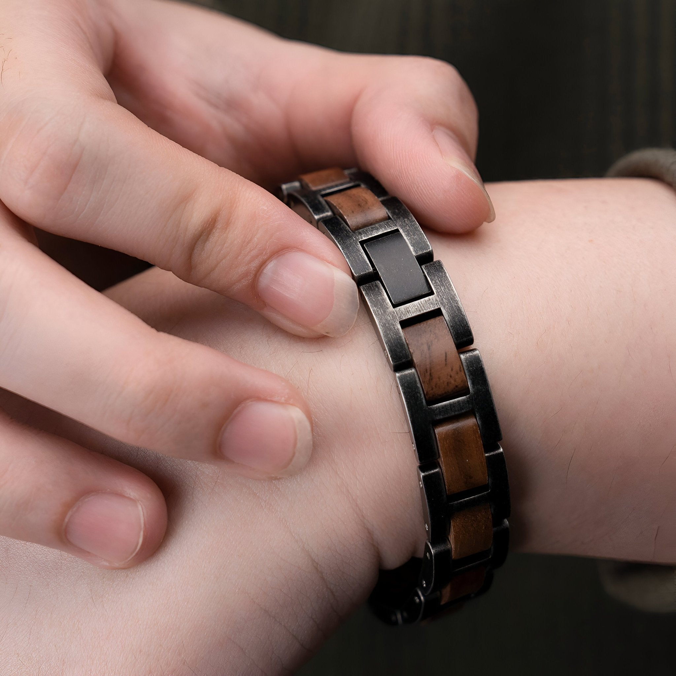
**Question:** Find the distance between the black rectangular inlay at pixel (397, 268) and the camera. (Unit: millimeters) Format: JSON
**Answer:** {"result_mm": 124}

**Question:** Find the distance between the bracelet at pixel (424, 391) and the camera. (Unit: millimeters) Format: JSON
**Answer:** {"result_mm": 118}

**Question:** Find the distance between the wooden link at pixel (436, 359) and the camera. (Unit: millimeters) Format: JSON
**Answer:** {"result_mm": 119}

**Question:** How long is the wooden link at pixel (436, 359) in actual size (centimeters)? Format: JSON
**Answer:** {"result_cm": 1}

